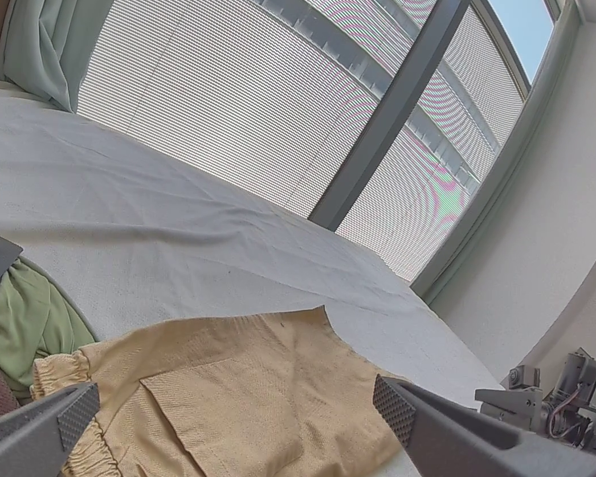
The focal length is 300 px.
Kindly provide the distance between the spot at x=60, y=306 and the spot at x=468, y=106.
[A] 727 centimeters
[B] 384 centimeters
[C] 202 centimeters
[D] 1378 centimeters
[C] 202 centimeters
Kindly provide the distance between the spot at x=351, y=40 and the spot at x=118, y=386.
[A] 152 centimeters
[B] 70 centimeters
[A] 152 centimeters
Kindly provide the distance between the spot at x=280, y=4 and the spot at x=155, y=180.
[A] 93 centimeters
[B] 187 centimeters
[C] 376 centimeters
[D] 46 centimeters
[A] 93 centimeters
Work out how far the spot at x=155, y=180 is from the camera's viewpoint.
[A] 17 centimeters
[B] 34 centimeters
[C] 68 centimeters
[C] 68 centimeters
